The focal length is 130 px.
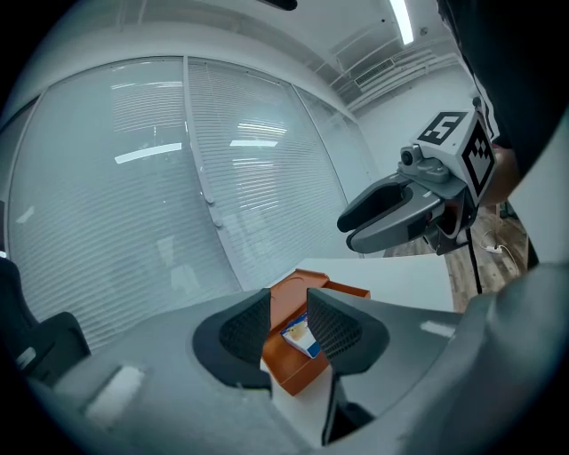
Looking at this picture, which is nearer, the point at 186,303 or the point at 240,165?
the point at 186,303

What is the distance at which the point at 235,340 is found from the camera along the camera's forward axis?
54 millimetres

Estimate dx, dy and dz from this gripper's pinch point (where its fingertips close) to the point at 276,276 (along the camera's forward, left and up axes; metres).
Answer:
(0.487, 0.054, -0.184)

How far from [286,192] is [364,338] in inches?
28.98

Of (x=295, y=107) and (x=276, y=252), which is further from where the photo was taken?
(x=295, y=107)

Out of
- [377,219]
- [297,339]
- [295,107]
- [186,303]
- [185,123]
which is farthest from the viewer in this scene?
[295,107]

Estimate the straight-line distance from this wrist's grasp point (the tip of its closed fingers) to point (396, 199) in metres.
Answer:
0.166

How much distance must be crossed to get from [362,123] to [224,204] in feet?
11.968

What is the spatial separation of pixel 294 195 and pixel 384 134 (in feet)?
10.023

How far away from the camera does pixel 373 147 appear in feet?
7.628

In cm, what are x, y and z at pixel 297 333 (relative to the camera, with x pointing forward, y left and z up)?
(21.2, -2.1, -20.5)

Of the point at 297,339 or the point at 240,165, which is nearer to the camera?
the point at 297,339

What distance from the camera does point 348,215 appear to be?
15.8cm

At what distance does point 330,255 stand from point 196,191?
2.792 ft

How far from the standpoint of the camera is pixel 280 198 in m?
0.705

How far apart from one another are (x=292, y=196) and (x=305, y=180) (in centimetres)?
19.8

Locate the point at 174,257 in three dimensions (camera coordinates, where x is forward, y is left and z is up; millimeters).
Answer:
(365, 371, -105)

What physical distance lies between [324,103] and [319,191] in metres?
1.635

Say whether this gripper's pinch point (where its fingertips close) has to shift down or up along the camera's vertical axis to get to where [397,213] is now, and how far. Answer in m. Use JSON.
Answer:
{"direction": "up", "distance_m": 0.064}

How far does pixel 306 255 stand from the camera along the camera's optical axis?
74.4cm

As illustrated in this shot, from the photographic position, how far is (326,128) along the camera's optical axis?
50.37 inches

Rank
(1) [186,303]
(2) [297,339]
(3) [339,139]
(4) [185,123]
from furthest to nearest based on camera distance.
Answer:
(3) [339,139]
(4) [185,123]
(1) [186,303]
(2) [297,339]

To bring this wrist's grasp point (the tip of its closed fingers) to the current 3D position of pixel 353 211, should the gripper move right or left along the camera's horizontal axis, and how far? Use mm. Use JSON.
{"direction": "right", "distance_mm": 77}

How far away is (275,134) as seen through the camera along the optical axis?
77.7cm

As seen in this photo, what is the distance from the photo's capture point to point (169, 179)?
386 mm

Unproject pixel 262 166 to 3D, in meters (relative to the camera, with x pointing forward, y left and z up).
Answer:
(0.671, 0.124, 0.315)

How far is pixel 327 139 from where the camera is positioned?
3.970 feet
